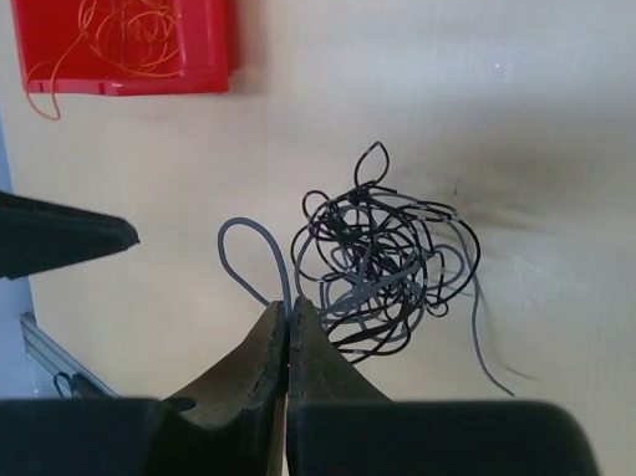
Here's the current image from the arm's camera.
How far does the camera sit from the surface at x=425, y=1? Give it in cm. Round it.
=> 24 centimetres
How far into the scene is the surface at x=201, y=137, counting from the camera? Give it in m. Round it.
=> 0.37 metres
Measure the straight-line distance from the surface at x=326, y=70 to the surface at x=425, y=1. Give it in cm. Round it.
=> 7 centimetres
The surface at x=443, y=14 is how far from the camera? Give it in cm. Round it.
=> 23 centimetres
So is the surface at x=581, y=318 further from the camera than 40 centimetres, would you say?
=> no
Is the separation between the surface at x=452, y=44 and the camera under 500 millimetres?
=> yes
